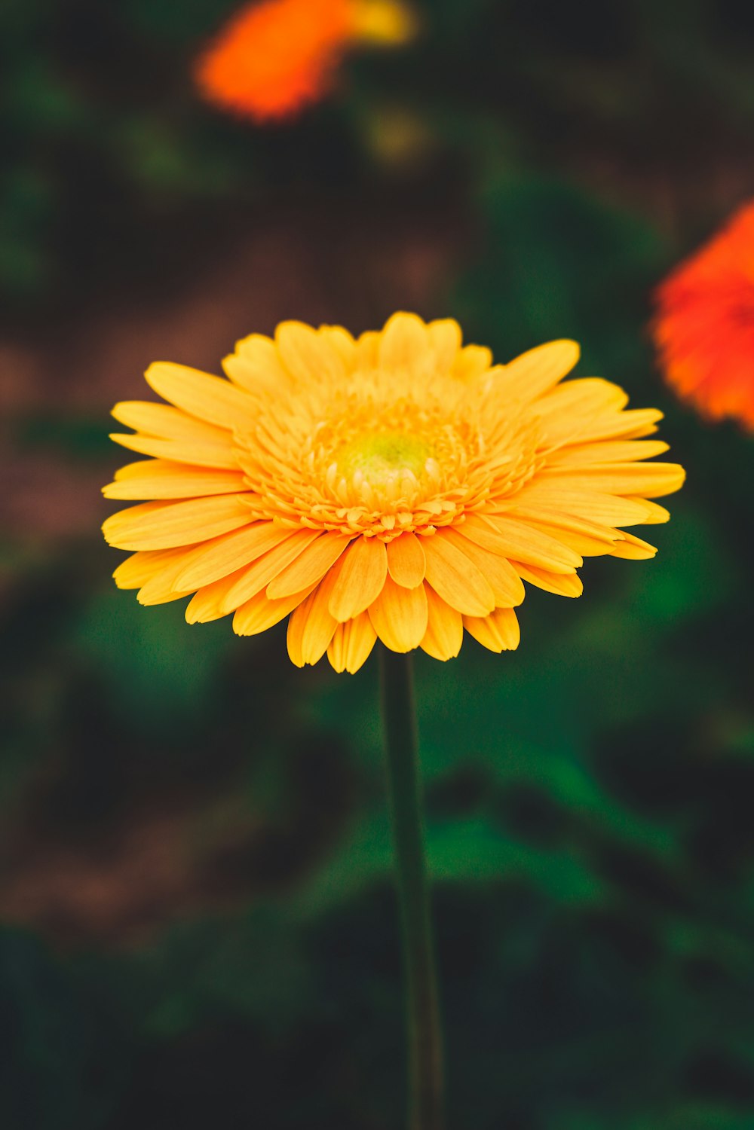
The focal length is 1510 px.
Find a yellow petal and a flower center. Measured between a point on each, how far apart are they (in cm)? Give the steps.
Yellow petal: at (176, 522), depth: about 25.6 cm
Flower center: at (384, 459), depth: about 27.7 cm
Difference in the image plane: about 3.8 cm
Depth difference = 27.7 - 25.6 = 2.1 cm
Distance = sqrt(difference in the image plane^2 + depth difference^2) = sqrt(3.8^2 + 2.1^2) = 4.3 cm
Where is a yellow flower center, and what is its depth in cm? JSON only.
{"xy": [383, 454], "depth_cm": 27.8}
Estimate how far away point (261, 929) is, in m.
0.343
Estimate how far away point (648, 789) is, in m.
0.346
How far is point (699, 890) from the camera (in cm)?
32.6
